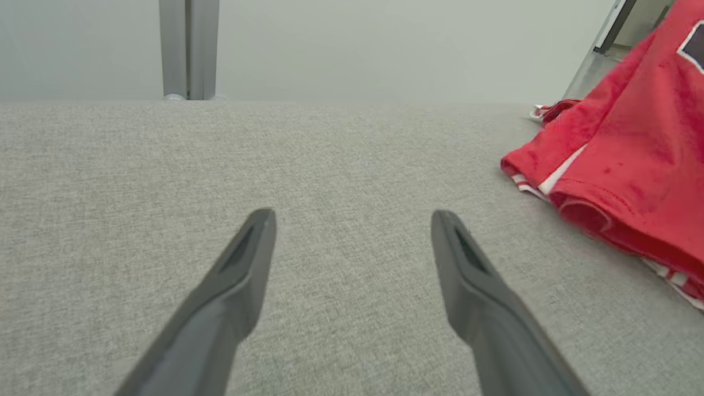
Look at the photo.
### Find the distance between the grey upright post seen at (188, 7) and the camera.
From where the picture was taken, the grey upright post seen at (188, 7) is about 530 mm away.

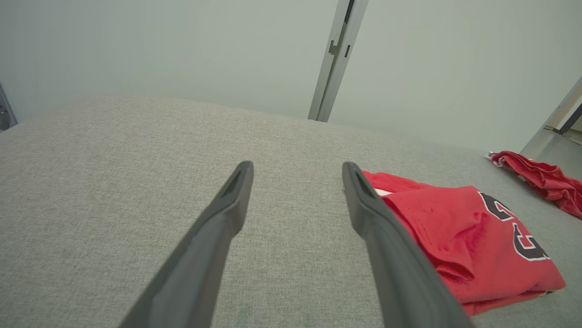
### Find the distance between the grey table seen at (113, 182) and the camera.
From where the picture was taken, the grey table seen at (113, 182) is about 223 mm away.

